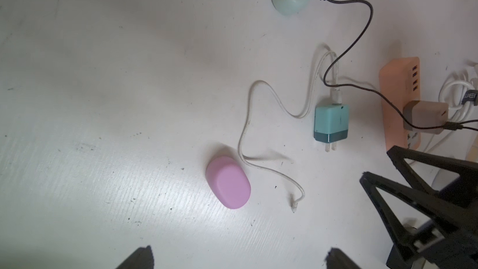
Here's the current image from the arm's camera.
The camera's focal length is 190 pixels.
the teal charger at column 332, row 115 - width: 4.4 cm
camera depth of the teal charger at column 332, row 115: 25.1 cm
